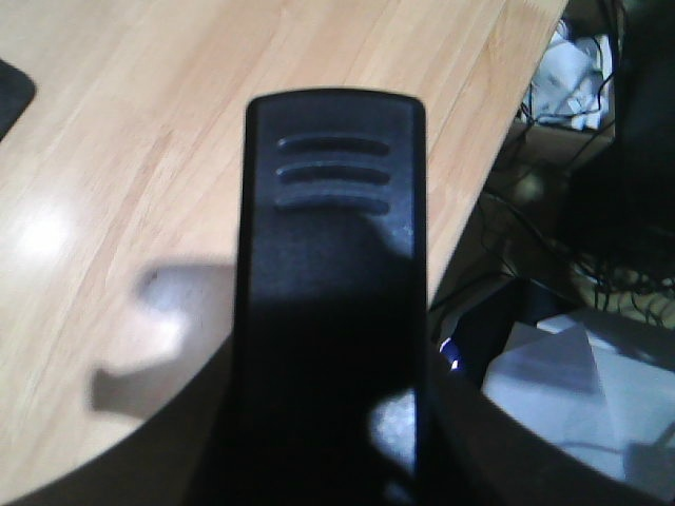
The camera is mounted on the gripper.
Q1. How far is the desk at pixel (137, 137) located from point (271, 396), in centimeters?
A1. 31.9 cm

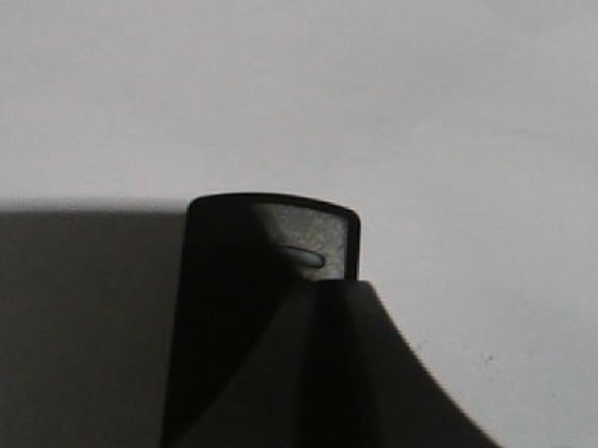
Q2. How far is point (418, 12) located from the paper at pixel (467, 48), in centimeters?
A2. 1.7 cm

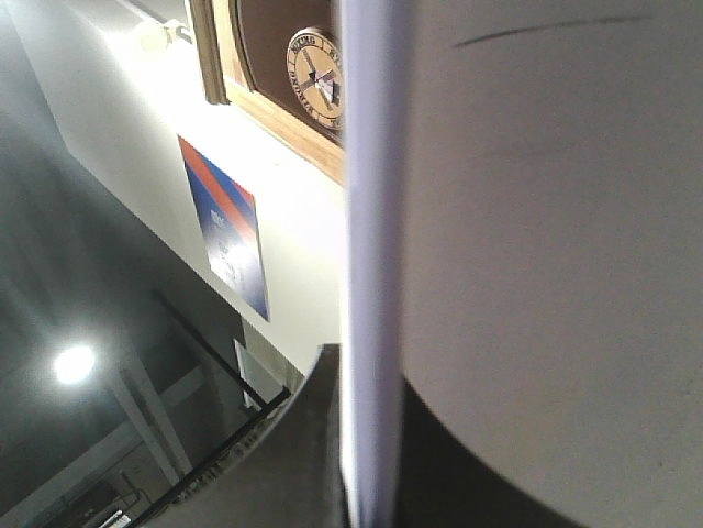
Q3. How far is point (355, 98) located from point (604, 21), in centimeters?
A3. 30.3 cm

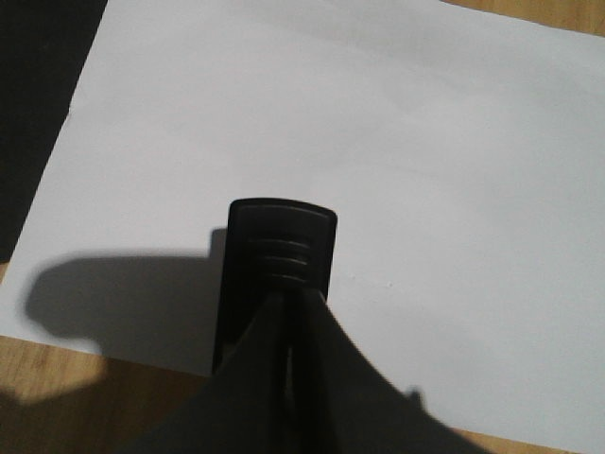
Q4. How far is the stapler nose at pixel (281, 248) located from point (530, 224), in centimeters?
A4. 14.8 cm

